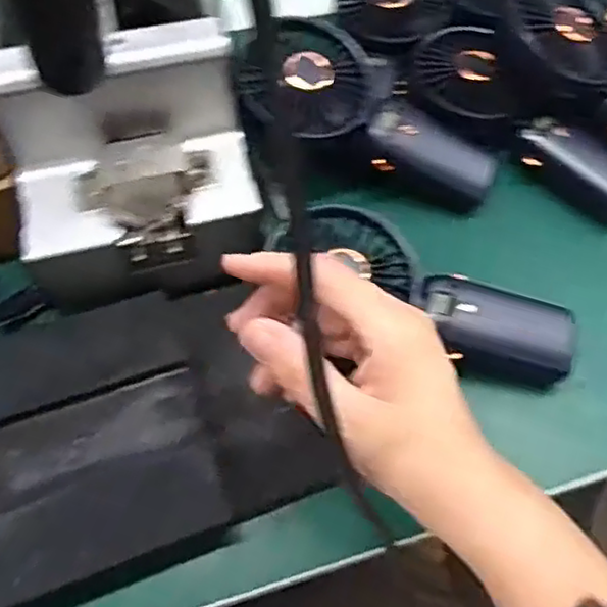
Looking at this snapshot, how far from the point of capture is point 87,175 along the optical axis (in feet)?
1.229

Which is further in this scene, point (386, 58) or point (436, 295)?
point (386, 58)

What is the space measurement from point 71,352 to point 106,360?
0.80 inches

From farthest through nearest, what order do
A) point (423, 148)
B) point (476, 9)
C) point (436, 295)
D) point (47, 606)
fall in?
point (476, 9) → point (423, 148) → point (436, 295) → point (47, 606)

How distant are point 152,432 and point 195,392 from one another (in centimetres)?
3.0

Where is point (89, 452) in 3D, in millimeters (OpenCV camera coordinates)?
(-111, 76, 381)

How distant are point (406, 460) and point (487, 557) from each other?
0.053m

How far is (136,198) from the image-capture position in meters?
0.369

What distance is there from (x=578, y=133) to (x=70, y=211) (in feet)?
1.087

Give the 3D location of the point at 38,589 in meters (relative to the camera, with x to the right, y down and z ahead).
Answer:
(-0.120, 0.129, 0.342)

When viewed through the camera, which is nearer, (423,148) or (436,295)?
(436,295)

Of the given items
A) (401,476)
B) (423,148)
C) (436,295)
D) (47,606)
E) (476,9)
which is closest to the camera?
(401,476)

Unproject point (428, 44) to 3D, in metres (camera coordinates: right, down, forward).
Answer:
(0.091, -0.187, 0.478)

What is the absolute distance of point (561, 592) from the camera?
0.294m

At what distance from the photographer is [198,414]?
0.387 metres

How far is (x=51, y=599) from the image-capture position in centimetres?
34.6

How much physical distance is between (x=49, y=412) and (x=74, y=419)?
0.014 meters

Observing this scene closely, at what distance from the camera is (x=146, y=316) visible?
1.329 feet

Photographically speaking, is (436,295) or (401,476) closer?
(401,476)

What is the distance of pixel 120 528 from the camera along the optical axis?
1.164 ft

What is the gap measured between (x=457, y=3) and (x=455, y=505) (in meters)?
0.377

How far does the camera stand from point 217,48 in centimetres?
33.9

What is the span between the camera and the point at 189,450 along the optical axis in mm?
378
